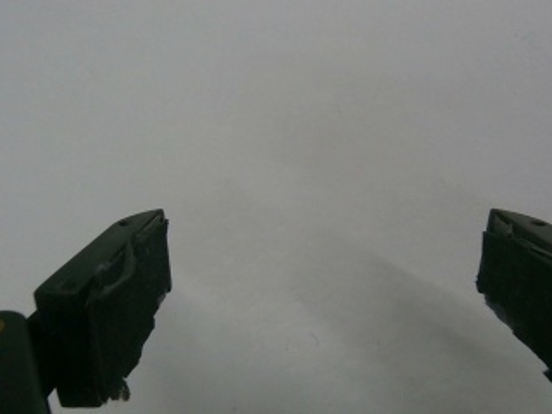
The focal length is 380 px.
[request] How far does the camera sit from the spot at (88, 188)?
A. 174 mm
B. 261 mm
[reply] A. 174 mm
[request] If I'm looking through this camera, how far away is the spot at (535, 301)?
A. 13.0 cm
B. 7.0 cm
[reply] B. 7.0 cm
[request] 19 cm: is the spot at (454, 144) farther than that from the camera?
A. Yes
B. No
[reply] B. No
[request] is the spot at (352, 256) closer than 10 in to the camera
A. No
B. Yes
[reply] B. Yes
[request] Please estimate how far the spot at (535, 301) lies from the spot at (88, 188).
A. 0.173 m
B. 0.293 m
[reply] A. 0.173 m
